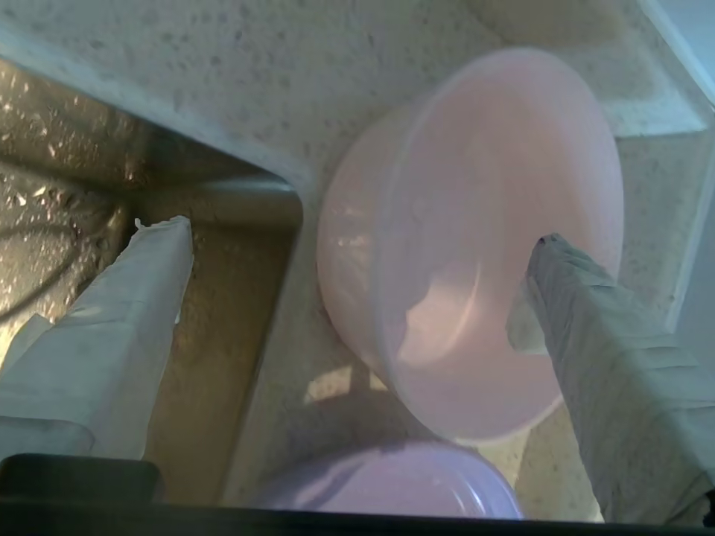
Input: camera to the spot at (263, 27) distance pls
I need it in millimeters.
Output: Looks like 150 millimeters.
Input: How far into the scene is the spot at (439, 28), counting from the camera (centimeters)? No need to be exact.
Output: It's roughly 19 centimeters from the lens.
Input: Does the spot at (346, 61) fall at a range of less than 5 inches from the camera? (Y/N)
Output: N
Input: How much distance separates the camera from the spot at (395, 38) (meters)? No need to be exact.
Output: Approximately 0.18 meters.
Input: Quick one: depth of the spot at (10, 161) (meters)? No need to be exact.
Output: It's roughly 0.28 meters from the lens.
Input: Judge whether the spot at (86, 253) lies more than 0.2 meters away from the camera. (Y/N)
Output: Y
